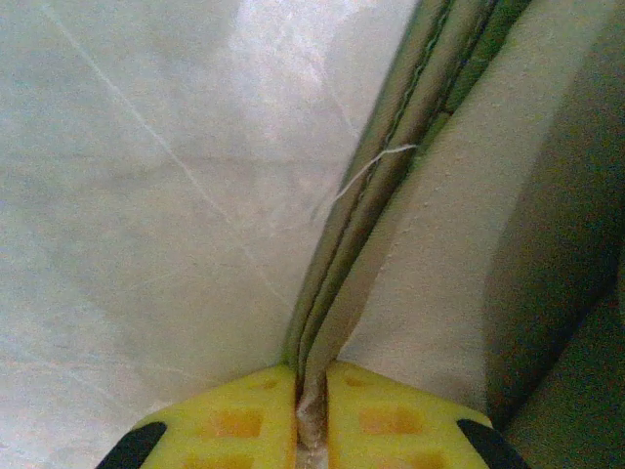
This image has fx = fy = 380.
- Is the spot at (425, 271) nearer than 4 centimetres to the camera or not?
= no
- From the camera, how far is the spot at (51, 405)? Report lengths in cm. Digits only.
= 6.8
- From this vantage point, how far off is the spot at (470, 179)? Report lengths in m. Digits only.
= 0.075
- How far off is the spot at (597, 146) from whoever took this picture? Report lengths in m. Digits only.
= 0.079
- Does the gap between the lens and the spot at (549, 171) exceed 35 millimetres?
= yes
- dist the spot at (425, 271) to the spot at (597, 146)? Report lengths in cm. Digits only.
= 4.4
